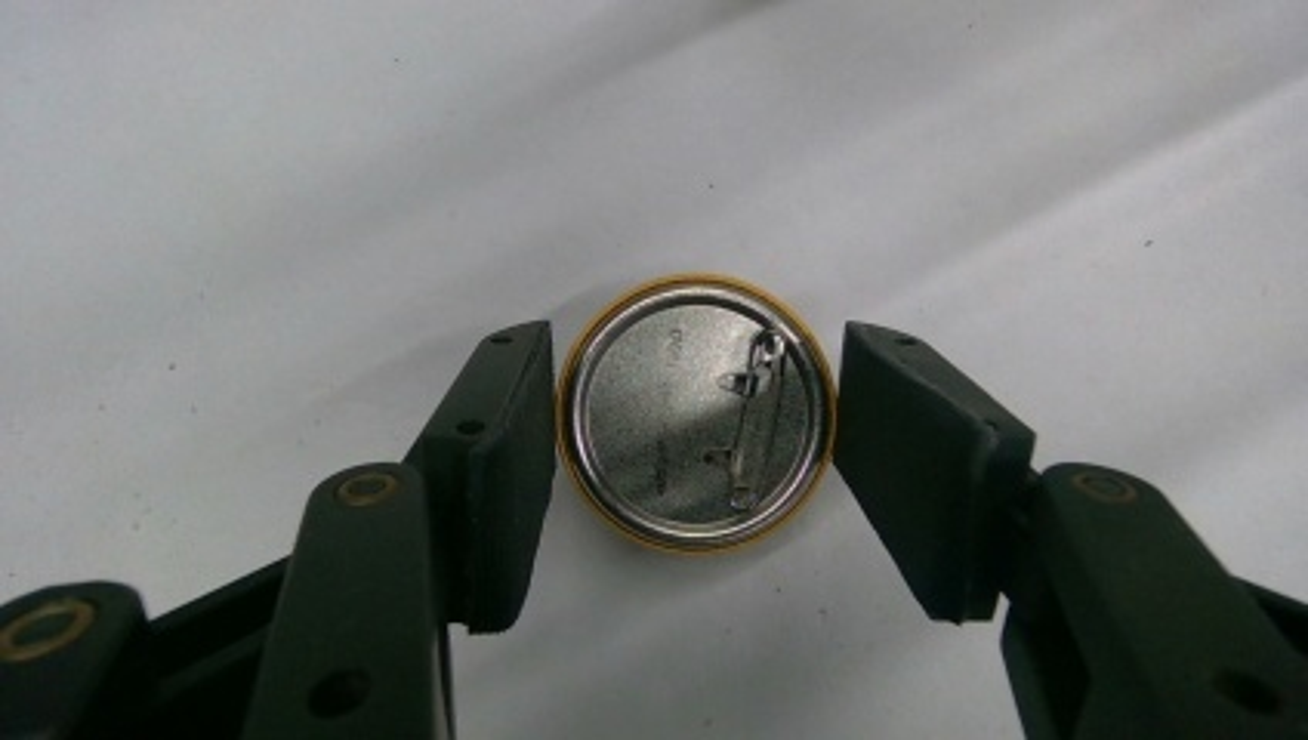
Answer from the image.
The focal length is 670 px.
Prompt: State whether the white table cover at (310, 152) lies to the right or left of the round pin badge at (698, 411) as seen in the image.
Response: left

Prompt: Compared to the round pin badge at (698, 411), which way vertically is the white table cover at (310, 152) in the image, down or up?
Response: up

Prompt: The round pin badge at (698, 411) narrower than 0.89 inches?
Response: no

